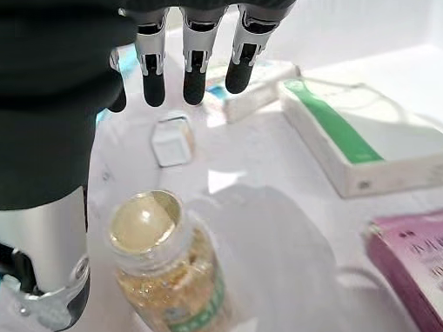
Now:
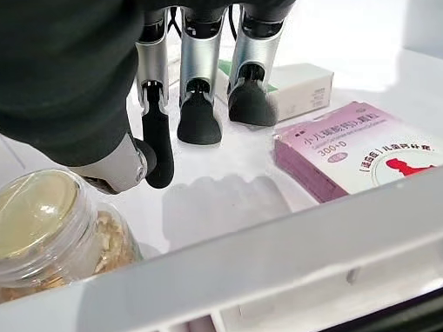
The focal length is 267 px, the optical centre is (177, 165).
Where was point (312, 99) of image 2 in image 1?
[428, 174]
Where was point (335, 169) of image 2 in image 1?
out of view
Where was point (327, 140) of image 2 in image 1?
[442, 254]
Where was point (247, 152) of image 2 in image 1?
[332, 229]
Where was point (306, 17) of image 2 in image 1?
[434, 49]
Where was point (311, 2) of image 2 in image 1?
out of view
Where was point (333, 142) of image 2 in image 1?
out of view
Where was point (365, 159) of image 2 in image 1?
out of view
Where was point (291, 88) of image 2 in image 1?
[403, 161]
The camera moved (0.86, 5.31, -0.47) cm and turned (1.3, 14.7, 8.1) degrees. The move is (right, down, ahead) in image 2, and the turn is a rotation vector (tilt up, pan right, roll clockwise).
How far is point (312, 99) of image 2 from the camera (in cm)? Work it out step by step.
In image 1: (428, 174)
Lens distortion: small
Without the rotation = (428, 174) rotated by (-1.3, -14.7, -8.1) degrees = (322, 153)
Disparity in y = 153 - 99 = 54 px
Pixels from centre = 153 - 165 = -12 px
Depth = (focal length * move down - pixels from centre * move ahead) / disparity = (267 * 5.31 - (-12) * (-0.47)) / 54 = (1417.77 - 5.64) / 54 = 1412.13 / 54 = 26.2 cm
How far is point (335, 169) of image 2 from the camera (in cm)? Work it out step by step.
In image 1: out of view, so can't triangulate
Depth by eye ~ 16.9 cm
